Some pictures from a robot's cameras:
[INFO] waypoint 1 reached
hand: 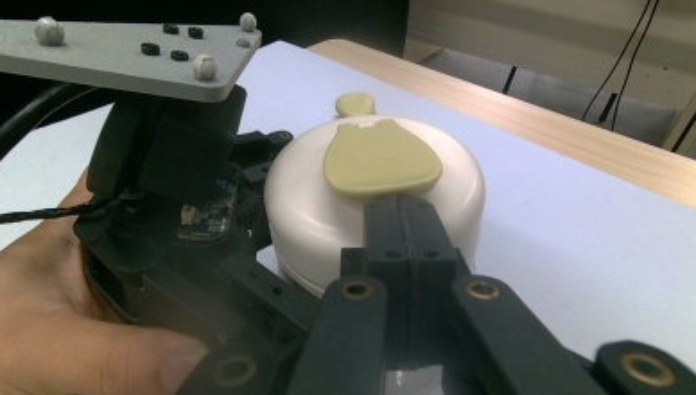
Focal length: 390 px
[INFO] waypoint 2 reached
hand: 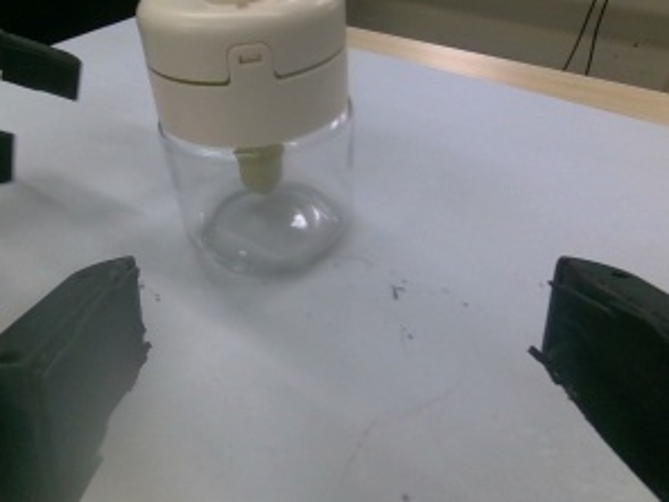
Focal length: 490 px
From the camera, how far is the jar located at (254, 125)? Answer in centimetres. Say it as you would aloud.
eighteen centimetres
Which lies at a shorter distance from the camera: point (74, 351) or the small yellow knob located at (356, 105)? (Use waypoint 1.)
point (74, 351)
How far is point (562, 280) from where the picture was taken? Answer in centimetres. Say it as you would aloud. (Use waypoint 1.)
twenty-three centimetres
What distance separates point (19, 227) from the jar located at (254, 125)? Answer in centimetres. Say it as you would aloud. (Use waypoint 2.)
seventeen centimetres
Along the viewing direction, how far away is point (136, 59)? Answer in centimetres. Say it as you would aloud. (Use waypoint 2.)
forty-three centimetres
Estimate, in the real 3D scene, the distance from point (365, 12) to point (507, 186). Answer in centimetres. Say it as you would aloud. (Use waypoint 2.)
one hundred fifty-two centimetres
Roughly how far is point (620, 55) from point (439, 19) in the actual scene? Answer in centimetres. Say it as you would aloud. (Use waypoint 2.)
fifty centimetres
